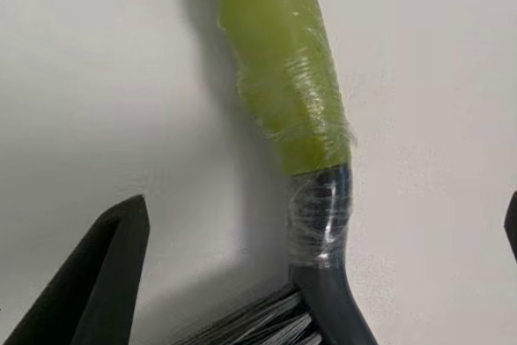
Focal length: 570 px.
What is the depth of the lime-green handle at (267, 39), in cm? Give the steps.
Physical size ≈ 2.7 cm
Edge pixels: (233, 50), (322, 24)
Size in the image = √((322 − 233)² + (50 − 24)²) = 93 px
Depth = focal length × physical size / size in the image = 570 × 2.7 / 93 = 16.5 cm
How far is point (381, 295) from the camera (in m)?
0.213
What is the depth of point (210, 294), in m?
0.196
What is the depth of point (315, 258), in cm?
17.7
